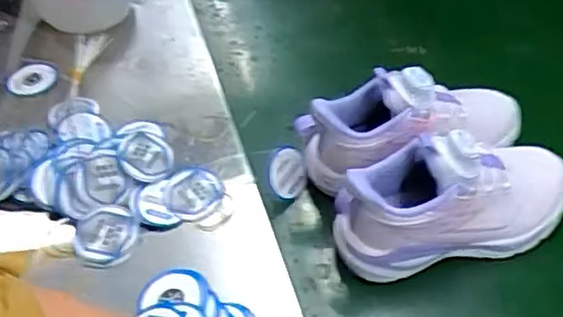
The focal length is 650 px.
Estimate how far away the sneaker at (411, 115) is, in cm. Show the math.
Edges: (304, 161), (516, 100)
True size parallel to the image plane ≈ 19.9 cm
Size in the image = √((516 − 304)² + (161 − 100)²) = 221 px
Depth = focal length × true size / size in the image = 650 × 19.9 / 221 = 58.5 cm
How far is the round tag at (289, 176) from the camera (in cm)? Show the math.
Edges: (287, 146), (287, 200)
True size parallel to the image plane ≈ 4.9 cm
Size in the image = 200 − 146 = 54 px
Depth = focal length × true size / size in the image = 650 × 4.9 / 54 = 59.0 cm
